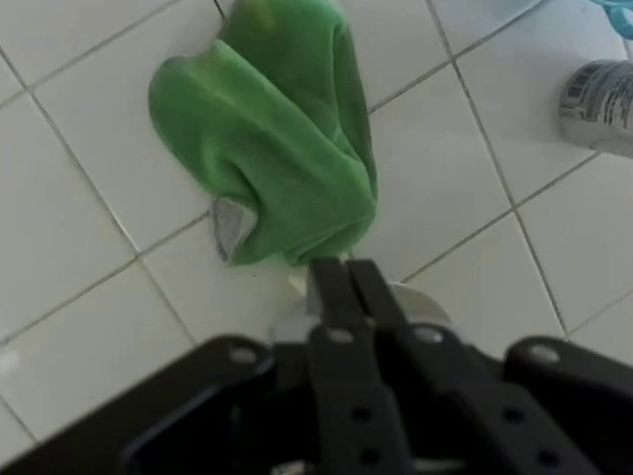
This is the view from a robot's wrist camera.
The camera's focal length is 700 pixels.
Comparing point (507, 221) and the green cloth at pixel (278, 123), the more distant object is point (507, 221).
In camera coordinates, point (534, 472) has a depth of 0.090 m.
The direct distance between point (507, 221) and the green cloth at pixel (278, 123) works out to 0.190 m.
